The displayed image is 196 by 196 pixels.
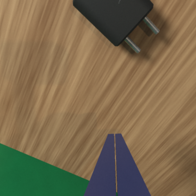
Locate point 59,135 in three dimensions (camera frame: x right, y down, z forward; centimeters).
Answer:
(-4.2, 4.2, 18.7)

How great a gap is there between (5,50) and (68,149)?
0.391ft

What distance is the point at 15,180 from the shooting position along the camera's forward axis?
19.52 inches

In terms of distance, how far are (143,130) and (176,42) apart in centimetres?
9.0

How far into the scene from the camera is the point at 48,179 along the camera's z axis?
1.776ft

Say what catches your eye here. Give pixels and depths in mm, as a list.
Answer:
- charger [117,18]: 112 mm

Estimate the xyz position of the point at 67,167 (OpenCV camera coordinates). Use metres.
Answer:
(-0.037, 0.085, 0.207)

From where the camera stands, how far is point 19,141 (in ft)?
0.65

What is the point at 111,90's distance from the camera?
0.16 m

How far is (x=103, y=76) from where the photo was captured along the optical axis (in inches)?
5.98

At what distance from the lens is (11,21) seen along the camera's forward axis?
0.14 m

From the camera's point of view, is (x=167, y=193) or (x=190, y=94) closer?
(x=190, y=94)

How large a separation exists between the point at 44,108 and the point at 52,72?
0.04m

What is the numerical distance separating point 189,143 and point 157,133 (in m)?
0.04

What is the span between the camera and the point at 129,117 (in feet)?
0.55

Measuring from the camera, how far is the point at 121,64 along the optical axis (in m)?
0.14

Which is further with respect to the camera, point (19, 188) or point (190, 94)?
point (19, 188)
